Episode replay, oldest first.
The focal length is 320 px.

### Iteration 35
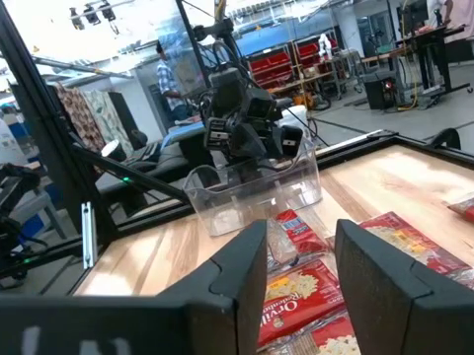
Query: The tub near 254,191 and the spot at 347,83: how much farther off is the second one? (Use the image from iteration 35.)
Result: Approximately 3851 mm

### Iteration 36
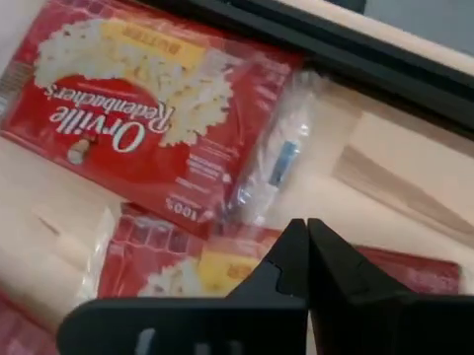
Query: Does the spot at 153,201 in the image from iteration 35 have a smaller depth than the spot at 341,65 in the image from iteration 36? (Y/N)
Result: N

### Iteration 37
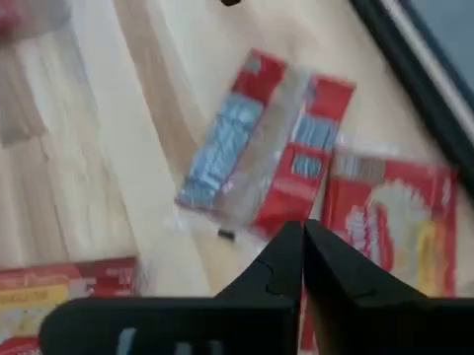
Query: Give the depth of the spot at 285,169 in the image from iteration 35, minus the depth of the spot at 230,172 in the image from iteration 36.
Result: 381 mm

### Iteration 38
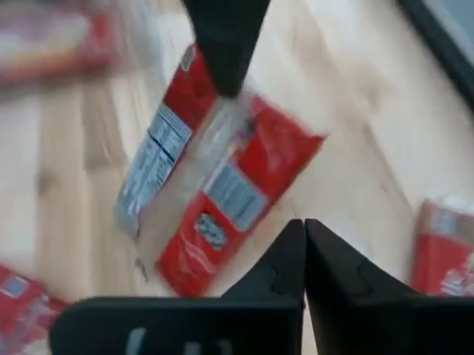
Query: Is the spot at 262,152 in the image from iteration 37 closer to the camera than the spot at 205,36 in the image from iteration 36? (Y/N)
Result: N
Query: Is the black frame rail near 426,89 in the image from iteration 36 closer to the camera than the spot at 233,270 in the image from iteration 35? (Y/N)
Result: N
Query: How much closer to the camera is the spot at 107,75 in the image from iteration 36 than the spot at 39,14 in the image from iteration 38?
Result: 224 mm
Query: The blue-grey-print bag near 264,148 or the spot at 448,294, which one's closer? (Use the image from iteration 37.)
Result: The spot at 448,294
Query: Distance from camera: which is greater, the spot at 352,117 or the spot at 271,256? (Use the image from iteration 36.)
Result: The spot at 352,117
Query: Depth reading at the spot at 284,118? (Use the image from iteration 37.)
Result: Approximately 292 mm
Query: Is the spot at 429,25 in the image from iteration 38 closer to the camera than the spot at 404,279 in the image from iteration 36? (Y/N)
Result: N
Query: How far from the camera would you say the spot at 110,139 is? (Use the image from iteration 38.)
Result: Approximately 319 mm
